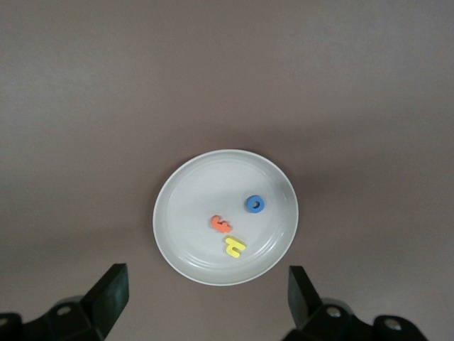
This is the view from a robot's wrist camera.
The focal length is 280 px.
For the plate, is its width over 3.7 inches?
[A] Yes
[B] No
[A] Yes
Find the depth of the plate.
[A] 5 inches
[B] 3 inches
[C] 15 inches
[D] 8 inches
[C] 15 inches
